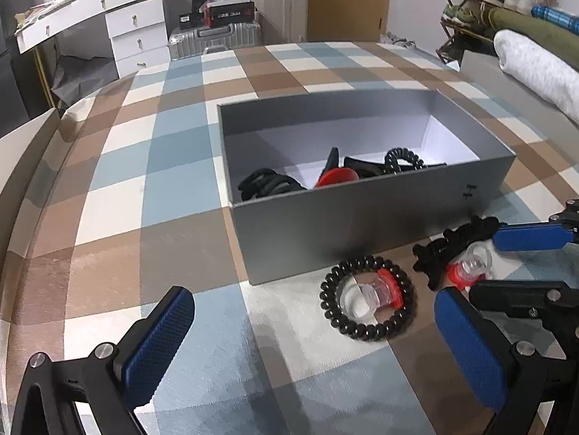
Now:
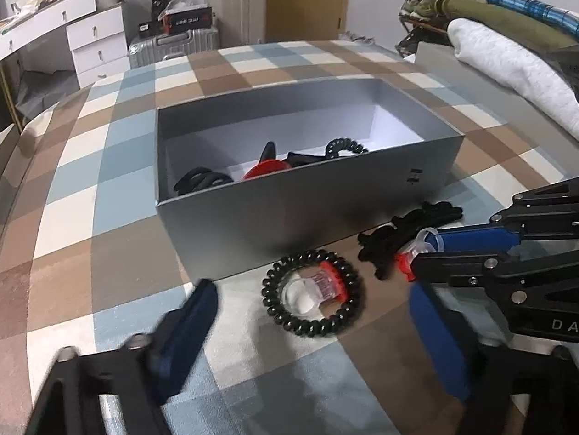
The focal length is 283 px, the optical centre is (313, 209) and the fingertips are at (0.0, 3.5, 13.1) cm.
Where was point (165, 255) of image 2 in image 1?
[221, 253]
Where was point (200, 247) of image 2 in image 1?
[267, 248]
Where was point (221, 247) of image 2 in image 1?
[286, 250]
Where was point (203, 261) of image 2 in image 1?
[267, 261]
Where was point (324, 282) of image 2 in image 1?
[382, 289]
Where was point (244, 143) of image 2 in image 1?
[302, 145]
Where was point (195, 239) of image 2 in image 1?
[264, 241]
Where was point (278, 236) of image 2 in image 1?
[340, 241]
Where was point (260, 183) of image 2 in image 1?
[332, 192]
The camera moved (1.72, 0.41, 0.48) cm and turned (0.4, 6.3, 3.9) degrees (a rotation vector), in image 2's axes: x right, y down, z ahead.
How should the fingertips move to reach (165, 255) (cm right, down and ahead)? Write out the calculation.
In image 1: (221, 253)
Lens distortion: too large to triangulate
Depth by eye ≈ 15.6 cm
Right of the camera ≈ -9.1 cm
Down from the camera ≈ 2.8 cm
Offset = (right, down, depth) − fingertips = (-9.1, 2.8, 15.6) − (0.0, 3.5, 13.1) = (-9.1, -0.7, 2.5) cm
Between the fingers? no
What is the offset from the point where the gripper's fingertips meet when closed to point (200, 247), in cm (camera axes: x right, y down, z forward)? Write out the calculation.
In image 1: (267, 248)
Lens distortion: too large to triangulate
Depth by eye ≈ 12.5 cm
Right of the camera ≈ -5.3 cm
Down from the camera ≈ 1.8 cm
Offset = (right, down, depth) − fingertips = (-5.3, 1.8, 12.5) − (0.0, 3.5, 13.1) = (-5.3, -1.7, -0.6) cm
Between the fingers? no
